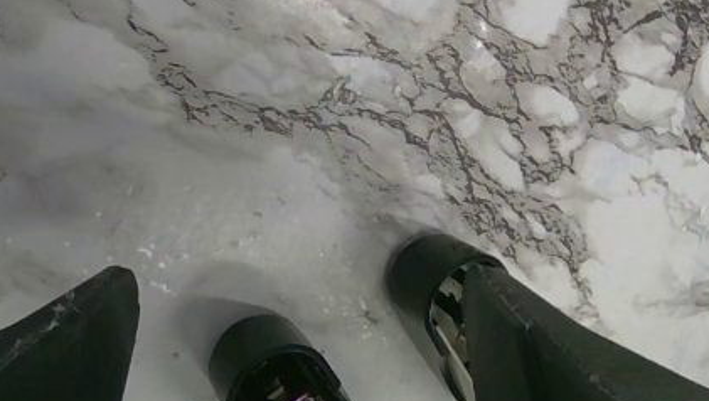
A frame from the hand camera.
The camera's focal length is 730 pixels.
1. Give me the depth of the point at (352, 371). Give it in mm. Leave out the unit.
219
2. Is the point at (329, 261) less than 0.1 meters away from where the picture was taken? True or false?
false
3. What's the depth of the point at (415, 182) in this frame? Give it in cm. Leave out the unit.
20.4
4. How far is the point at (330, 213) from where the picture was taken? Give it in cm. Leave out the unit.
19.5
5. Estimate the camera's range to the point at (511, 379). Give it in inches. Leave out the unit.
4.4
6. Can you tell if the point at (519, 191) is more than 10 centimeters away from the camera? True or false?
true
